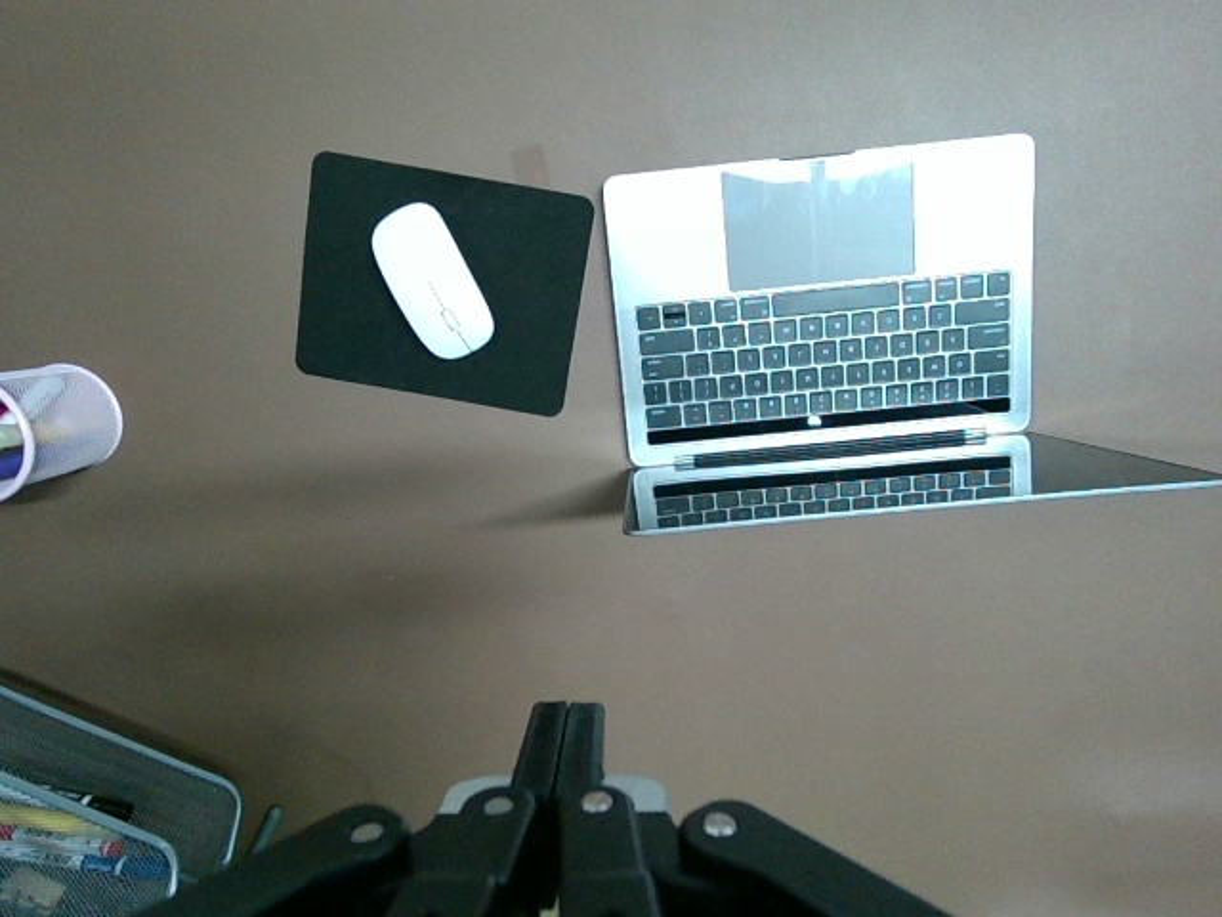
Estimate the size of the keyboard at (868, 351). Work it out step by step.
Real span ≈ 27.2 cm
Opposite edges: (642, 374), (1011, 337)
Span in the image = √((1011 − 642)² + (374 − 337)²) = 371 px
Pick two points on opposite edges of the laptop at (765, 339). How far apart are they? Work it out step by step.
Real span ≈ 30.2 cm
Opposite edges: (619, 353), (1030, 315)
Span in the image = √((1030 − 619)² + (353 − 315)²) = 413 px
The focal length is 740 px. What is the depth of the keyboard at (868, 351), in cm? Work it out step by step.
Depth = focal length × real span / span in the image = 740 × 27.2 / 371 = 54.3 cm
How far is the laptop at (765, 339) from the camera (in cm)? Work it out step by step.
Depth = focal length × real span / span in the image = 740 × 30.2 / 413 = 54.1 cm
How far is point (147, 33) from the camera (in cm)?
51.4
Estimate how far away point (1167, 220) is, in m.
0.525
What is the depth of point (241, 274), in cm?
54.7
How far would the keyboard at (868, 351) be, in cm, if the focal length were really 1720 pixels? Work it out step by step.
Depth = focal length × real span / span in the image = 1720 × 27.2 / 371 = 126.1 cm
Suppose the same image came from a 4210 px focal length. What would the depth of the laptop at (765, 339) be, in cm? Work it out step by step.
Depth = focal length × real span / span in the image = 4210 × 30.2 / 413 = 307.8 cm
